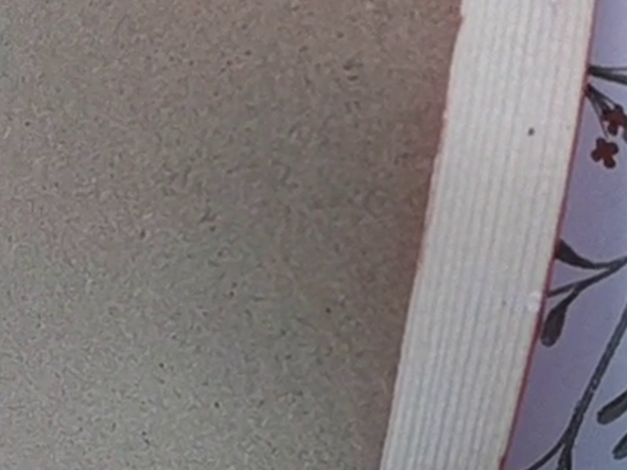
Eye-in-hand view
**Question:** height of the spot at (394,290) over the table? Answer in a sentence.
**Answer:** Measured up from the table, the spot at (394,290) is at 0.0in.

